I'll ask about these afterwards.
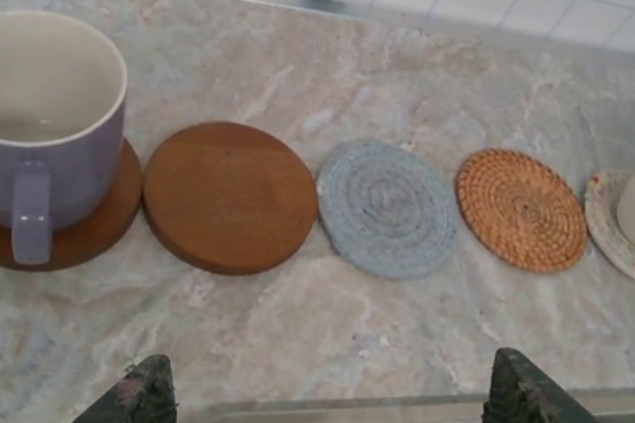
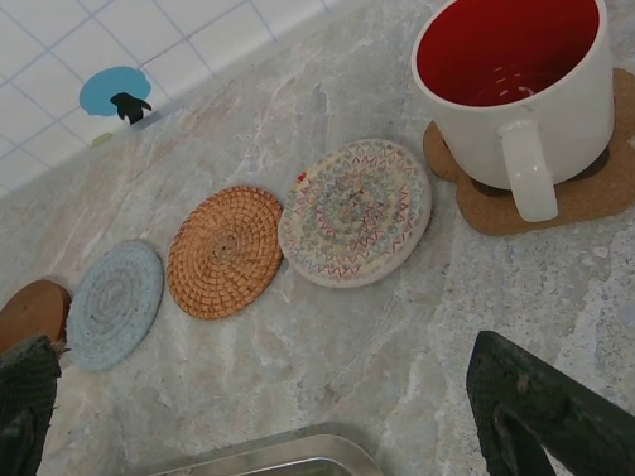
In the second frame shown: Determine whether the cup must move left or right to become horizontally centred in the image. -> Left.
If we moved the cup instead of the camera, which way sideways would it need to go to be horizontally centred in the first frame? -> Right.
